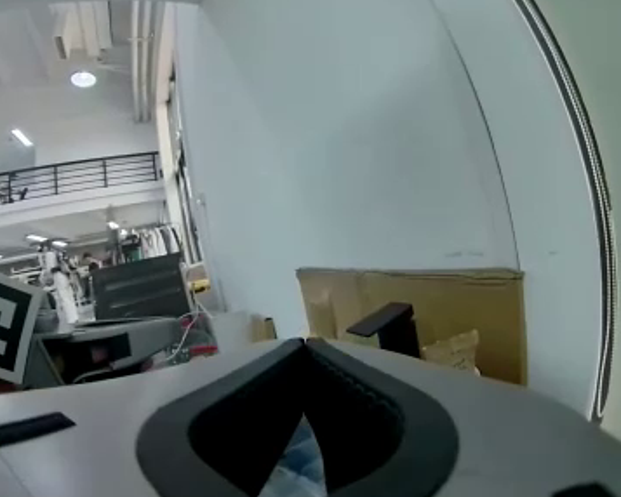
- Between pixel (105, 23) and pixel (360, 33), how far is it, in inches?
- About 245.1 inches.
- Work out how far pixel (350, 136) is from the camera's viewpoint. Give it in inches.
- About 20.1 inches.
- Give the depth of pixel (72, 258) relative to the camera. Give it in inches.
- About 176.3 inches.
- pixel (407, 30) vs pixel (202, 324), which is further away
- Pixel (202, 324).
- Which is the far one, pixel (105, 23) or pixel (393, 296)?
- Pixel (105, 23).
